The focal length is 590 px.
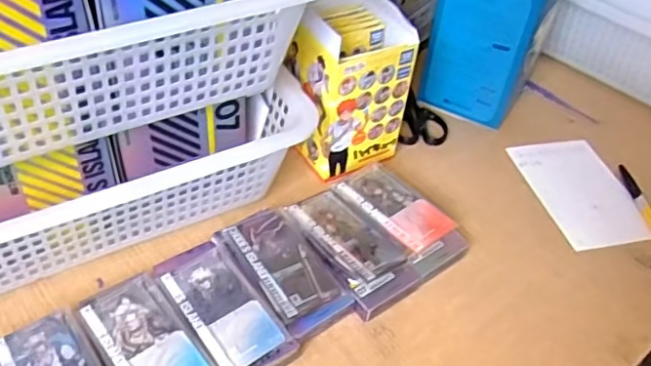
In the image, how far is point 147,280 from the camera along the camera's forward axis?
0.444 metres

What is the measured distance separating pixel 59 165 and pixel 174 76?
0.125 metres

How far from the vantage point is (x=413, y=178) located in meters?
0.609

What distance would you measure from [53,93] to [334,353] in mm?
272

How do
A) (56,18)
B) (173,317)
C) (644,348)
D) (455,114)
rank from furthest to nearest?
(455,114), (644,348), (173,317), (56,18)

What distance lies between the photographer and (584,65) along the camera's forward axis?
2.473 ft

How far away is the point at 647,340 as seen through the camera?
0.482 metres

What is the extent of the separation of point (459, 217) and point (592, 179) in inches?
6.41

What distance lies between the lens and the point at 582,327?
19.13 inches

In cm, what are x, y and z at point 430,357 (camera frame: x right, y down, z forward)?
(8.3, 13.8, 45.7)

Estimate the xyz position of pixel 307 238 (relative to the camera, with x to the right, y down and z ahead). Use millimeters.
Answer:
(-15, 47, 492)

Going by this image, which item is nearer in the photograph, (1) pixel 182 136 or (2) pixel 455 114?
(1) pixel 182 136

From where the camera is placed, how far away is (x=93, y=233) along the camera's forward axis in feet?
1.495

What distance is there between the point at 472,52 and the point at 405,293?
11.22 inches

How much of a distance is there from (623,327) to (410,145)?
0.270m

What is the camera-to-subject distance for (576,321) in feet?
1.604

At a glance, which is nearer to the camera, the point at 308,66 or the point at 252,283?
the point at 252,283

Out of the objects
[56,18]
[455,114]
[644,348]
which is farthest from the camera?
[455,114]

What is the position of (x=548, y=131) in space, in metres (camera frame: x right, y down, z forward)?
(0.256, -0.059, 0.690)

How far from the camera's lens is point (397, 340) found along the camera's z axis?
0.467 meters

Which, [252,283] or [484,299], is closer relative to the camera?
[252,283]

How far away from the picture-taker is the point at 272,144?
0.491m

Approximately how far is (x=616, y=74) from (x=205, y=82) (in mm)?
537
